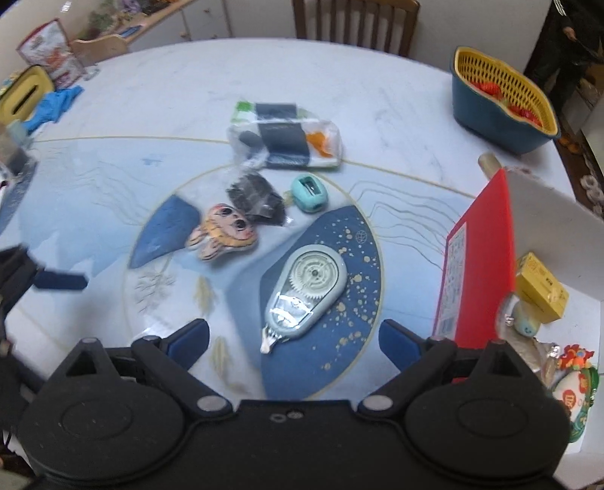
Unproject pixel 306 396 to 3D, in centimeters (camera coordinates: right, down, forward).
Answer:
(0.8, 11.1, 20.3)

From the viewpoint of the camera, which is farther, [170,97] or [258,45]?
[258,45]

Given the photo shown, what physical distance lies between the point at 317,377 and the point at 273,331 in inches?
2.03

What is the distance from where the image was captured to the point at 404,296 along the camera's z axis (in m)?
0.231

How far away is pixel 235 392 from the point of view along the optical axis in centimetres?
20.6

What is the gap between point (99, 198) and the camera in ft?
0.965

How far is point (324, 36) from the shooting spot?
852mm

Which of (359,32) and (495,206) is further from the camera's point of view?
(359,32)

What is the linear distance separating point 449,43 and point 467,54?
77.7 cm

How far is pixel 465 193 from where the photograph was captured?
0.271 m

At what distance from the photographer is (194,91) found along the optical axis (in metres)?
0.366

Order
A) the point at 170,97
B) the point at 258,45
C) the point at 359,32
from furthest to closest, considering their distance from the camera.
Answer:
the point at 359,32 → the point at 258,45 → the point at 170,97

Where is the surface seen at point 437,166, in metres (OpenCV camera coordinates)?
(0.164, -0.106, 0.286)

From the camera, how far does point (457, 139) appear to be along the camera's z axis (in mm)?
304

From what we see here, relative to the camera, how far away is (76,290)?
0.611 feet

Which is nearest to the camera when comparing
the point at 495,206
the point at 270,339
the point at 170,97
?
the point at 495,206

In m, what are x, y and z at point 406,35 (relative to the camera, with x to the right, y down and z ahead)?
(0.400, -0.808, 0.729)

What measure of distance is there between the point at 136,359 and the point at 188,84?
18.09 inches

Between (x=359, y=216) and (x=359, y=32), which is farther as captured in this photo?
(x=359, y=32)

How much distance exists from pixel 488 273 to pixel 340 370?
0.134 meters

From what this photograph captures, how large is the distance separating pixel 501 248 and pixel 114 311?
0.327 m

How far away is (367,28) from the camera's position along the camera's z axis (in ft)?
2.561

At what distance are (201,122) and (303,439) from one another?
381mm
